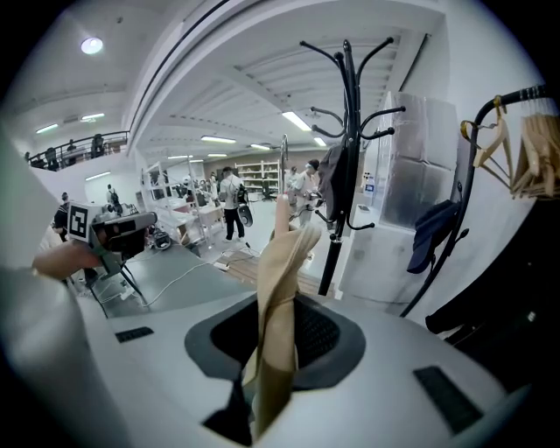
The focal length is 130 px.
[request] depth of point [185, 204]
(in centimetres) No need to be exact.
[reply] 233 cm
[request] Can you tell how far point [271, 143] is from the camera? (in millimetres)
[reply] 4753 mm
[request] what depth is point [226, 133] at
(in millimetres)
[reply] 3435 mm
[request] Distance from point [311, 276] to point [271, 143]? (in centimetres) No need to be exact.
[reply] 498 cm
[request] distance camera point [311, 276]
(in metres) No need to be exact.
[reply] 1.85 m
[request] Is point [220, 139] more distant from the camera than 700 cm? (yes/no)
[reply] No
